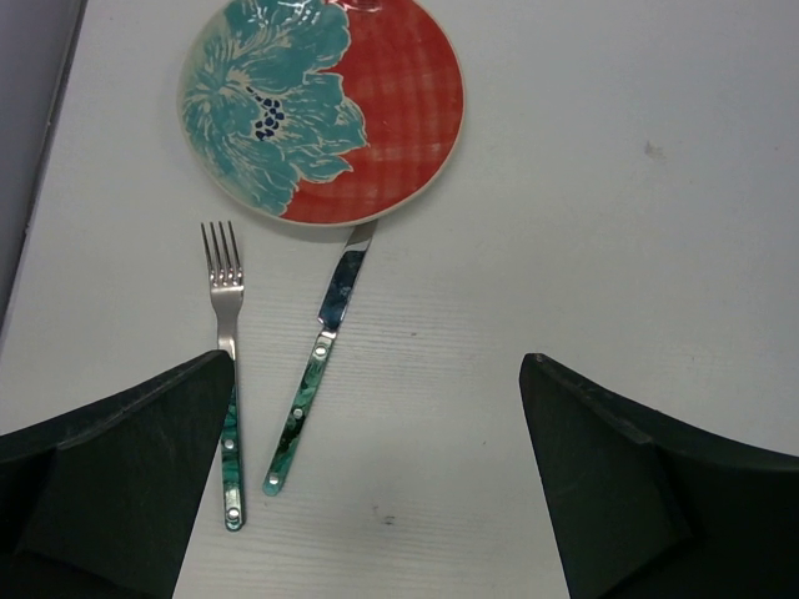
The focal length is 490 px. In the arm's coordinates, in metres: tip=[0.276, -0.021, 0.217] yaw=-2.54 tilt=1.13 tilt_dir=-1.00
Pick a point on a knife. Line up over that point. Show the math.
Knife: at (318, 362)
Where the gripper would land: (368, 399)
Gap right in the picture ≈ -0.035 m
Gap up in the picture ≈ 0.025 m
Picture right, in the arm's axes = (cos(yaw), sin(yaw)) = (cos(-2.54), sin(-2.54)) = (-0.824, -0.566)
Picture up, in the arm's axes = (-sin(yaw), cos(yaw)) = (0.566, -0.824)
Move = gap right × picture right + gap up × picture up = -0.035 × (-0.824, -0.566) + 0.025 × (0.566, -0.824) = (0.043, -0.001) m
Target = tip + move = (0.276, -0.021) + (0.043, -0.001) = (0.319, -0.022) m
Length of the move = √(0.043² + (-0.001)²) = 0.043 m
Lined up before the move (within 0.02 m)? 0.043 ≥ 0.02, so no
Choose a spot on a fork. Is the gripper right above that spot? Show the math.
Fork: at (226, 325)
Where the gripper would land: (368, 399)
Gap right in the picture ≈ -0.104 m
Gap up in the picture ≈ 0.052 m
Picture right, in the arm's axes = (cos(yaw), sin(yaw)) = (cos(-2.54), sin(-2.54)) = (-0.824, -0.566)
Picture up, in the arm's axes = (-sin(yaw), cos(yaw)) = (0.566, -0.824)
Move = gap right × picture right + gap up × picture up = -0.104 × (-0.824, -0.566) + 0.052 × (0.566, -0.824) = (0.115, 0.016) m
Target = tip + move = (0.276, -0.021) + (0.115, 0.016) = (0.391, -0.005) m
Length of the move = √(0.115² + 0.016²) = 0.116 m
Lined up (within 0.02 m)? 0.116 ≥ 0.02, so no
